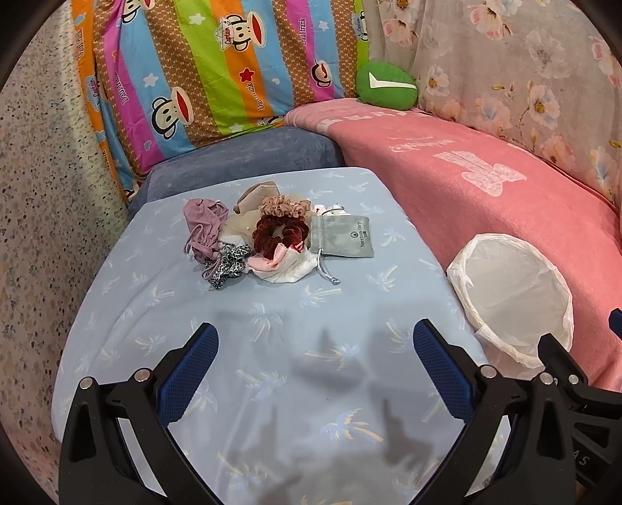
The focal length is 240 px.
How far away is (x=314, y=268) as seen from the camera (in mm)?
337

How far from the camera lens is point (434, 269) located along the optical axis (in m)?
0.317

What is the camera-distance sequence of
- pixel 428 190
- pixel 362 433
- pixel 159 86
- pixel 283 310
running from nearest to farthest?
pixel 362 433, pixel 283 310, pixel 428 190, pixel 159 86

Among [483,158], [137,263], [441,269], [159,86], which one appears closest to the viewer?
[441,269]

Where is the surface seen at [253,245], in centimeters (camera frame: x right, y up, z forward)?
(-9.1, 1.2, 33.6)

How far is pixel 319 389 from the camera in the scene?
213 millimetres

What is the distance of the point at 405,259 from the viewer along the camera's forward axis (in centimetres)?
33.7

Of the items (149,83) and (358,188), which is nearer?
(358,188)

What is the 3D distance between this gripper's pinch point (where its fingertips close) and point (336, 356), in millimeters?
134

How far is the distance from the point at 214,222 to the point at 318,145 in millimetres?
602

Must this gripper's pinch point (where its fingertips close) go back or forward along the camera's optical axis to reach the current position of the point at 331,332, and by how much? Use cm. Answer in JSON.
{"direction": "forward", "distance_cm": 13.1}

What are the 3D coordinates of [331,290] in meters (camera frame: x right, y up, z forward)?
(0.019, -0.047, 0.305)

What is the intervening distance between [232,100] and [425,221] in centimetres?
90.1

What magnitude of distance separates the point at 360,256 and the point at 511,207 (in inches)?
13.64

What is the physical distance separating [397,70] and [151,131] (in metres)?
1.267

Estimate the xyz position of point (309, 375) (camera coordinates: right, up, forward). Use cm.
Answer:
(-0.8, -12.6, 22.5)

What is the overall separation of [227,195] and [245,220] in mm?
222

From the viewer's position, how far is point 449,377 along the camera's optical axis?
0.069 m

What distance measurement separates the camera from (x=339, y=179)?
1.763ft

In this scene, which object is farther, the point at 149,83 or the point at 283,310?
the point at 149,83

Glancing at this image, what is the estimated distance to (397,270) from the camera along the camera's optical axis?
32.3cm

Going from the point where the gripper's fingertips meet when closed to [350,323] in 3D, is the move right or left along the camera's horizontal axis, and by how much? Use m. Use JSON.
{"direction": "right", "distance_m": 0.040}

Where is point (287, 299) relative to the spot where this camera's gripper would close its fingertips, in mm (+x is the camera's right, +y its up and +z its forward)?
(-36, -23, 169)

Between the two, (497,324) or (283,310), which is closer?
(283,310)

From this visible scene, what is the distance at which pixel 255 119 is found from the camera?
963 mm

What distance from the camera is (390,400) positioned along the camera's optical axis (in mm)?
196

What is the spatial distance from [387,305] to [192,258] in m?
0.316
